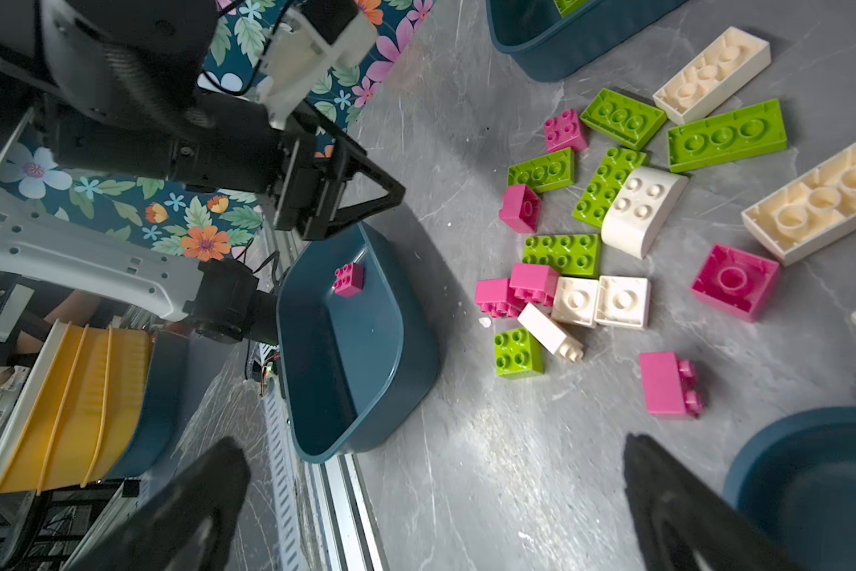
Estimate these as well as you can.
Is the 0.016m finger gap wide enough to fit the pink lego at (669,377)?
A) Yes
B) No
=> B
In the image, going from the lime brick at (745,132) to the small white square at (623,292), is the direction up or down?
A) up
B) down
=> B
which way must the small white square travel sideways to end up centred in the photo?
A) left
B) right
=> A
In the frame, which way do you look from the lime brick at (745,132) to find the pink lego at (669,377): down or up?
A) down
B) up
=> A
